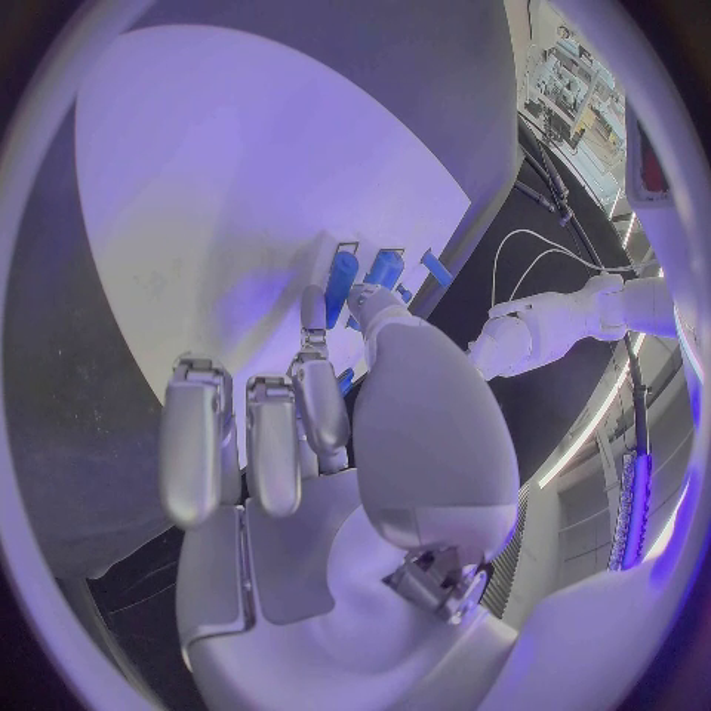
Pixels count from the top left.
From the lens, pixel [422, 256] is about 23.8cm away.
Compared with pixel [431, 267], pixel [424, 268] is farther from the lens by 5.9cm.
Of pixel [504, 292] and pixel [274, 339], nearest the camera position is pixel [274, 339].
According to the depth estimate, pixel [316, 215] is 9.8cm from the camera.
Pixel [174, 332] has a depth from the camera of 7.6cm.
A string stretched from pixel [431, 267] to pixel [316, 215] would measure 18.1cm.
